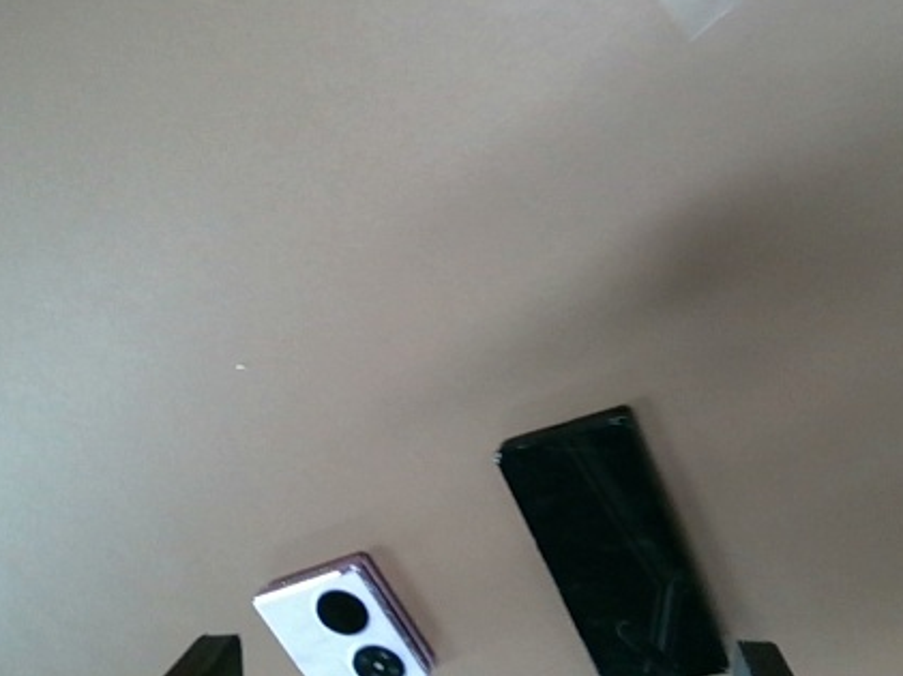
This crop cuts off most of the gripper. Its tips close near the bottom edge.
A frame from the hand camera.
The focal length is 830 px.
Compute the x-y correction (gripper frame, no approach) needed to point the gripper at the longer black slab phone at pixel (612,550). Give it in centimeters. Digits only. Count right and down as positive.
(+4.4, +6.2)
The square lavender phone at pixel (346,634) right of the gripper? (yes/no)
No.
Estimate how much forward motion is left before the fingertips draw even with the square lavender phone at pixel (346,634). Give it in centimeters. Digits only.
28.8
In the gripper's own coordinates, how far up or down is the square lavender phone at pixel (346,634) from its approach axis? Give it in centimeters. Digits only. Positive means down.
+12.5
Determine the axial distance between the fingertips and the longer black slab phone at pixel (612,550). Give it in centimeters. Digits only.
24.4
